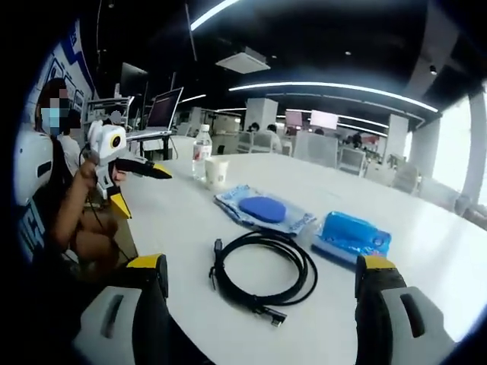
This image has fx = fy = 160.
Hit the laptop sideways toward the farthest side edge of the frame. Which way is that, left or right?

right

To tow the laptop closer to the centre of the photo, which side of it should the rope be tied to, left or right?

right

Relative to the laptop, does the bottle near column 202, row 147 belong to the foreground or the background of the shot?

the foreground

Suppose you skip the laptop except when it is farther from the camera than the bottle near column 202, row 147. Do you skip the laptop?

no

